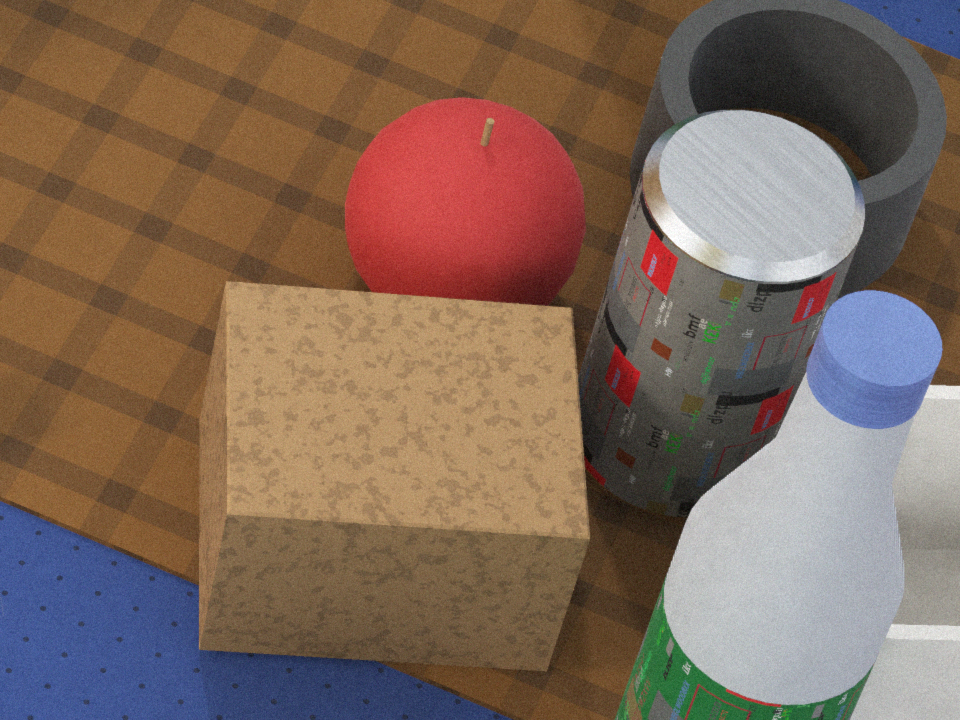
Query: How far back from the lens is the bottle at pixel column 797, row 540?
Result: Roughly 39.1 in.
Query: Along the viewing direction, how far away is the box at pixel column 390, row 478?
Result: Roughly 43.8 in.
Query: So how far is the box at pixel column 390, row 478 from the bottle at pixel column 797, row 540?
Result: Roughly 6.3 in.
Query: What is the Euclidean distance between pixel column 163, row 438 and the can at pixel column 713, row 304?
Result: Roughly 7.1 in.
Query: Looking at this photo, what's the depth of the can at pixel column 713, row 304?
Result: Roughly 44.3 in.
Query: Is pixel column 163, row 438 at a shallower depth than pixel column 871, row 337?
Result: No.
Query: Does pixel column 940, row 261 fall at a range of less than 21 in from the camera?
Result: No.
